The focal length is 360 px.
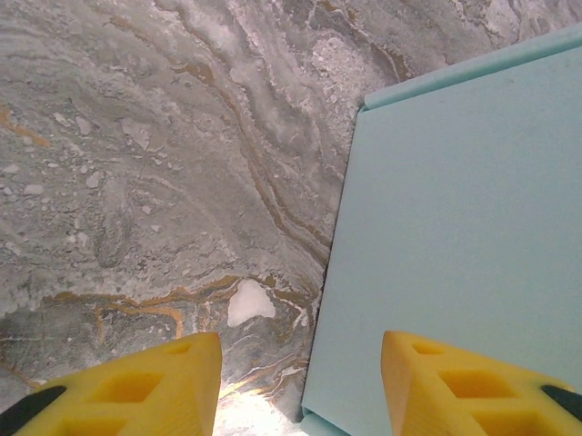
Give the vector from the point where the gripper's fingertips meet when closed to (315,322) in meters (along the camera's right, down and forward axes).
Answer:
(0.008, 0.012, 0.070)

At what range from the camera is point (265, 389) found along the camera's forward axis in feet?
0.482

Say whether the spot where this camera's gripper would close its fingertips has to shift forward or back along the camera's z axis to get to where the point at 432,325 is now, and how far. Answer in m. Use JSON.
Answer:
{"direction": "forward", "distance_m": 0.029}

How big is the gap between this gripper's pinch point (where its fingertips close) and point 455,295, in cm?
5.9

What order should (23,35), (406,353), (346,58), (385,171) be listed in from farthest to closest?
1. (346,58)
2. (385,171)
3. (23,35)
4. (406,353)

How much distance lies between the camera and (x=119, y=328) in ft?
0.379

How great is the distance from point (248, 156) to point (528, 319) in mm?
110

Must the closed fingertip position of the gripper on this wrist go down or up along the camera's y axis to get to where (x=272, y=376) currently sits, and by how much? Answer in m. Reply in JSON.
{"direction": "down", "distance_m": 0.031}

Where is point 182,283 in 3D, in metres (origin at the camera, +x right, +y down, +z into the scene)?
(-0.041, 0.023, 0.128)

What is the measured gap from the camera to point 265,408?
0.147 metres

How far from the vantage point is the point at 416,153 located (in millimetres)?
145

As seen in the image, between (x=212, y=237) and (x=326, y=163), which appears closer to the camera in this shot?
(x=212, y=237)

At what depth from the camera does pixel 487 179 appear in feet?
0.393

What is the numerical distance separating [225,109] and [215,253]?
5.6 cm

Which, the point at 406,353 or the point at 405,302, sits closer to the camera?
the point at 406,353

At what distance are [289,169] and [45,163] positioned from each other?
0.289 feet

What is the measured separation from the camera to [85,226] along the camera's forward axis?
0.110 metres

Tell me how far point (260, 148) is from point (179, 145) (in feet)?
0.110

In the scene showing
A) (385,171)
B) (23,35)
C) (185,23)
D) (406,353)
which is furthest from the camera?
(385,171)

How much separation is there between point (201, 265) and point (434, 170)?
0.312ft

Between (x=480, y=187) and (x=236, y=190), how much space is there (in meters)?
0.089

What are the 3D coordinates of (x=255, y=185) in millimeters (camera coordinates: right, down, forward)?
(-16, -13, 146)

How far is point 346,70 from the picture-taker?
0.176 m

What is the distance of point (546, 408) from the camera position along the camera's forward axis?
0.056m

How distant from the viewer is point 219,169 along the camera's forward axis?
0.137 metres

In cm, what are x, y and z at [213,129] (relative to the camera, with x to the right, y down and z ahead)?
(-3.1, -3.4, 13.6)

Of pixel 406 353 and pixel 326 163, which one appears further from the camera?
pixel 326 163
